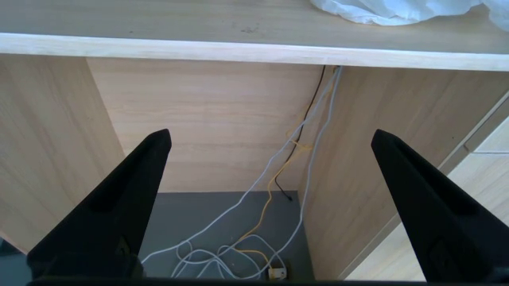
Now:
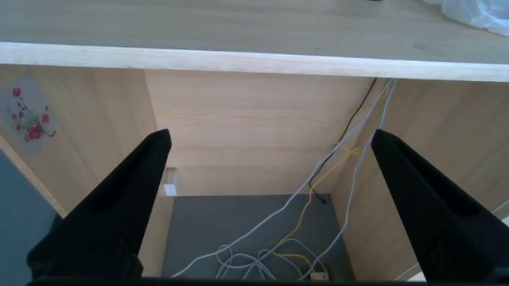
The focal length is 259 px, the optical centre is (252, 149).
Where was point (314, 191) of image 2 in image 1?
[280, 189]
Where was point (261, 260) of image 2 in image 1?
[220, 256]
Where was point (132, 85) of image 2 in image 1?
[69, 79]
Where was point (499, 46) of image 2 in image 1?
[339, 30]
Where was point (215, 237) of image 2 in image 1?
[176, 231]
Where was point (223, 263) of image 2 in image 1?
[182, 259]
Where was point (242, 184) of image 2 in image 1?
[206, 180]
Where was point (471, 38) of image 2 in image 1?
[316, 23]
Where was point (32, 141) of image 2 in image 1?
out of view
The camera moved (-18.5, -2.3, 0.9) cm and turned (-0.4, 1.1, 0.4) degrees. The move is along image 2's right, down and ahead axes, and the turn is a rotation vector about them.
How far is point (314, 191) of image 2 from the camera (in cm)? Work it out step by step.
Match in image 1: (280, 189)
Lens distortion: small
Without the rotation = (280, 189) rotated by (0.4, -1.1, -0.4) degrees = (275, 187)
Shift in x = 275 - 314 = -39 px
Pixels from centre = 275 - 252 = 23 px
Depth = (focal length · move right - pixels from centre · move ahead) / shift = (259 · (-18.5) - 23 · 0.9) / (-39) = (-4791.5 - 20.7) / (-39) = -4812.2 / (-39) = 123.4 cm
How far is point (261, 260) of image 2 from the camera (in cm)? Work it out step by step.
Match in image 1: (220, 256)
Lens distortion: small
Without the rotation = (220, 256) rotated by (0.4, -1.1, -0.4) degrees = (216, 254)
Shift in x = 216 - 261 = -45 px
Pixels from centre = 216 - 252 = -36 px
Depth = (focal length · move right - pixels from centre · move ahead) / shift = (259 · (-18.5) - (-36) · 0.9) / (-45) = (-4791.5 - (-32.4)) / (-45) = -4759.1 / (-45) = 105.8 cm
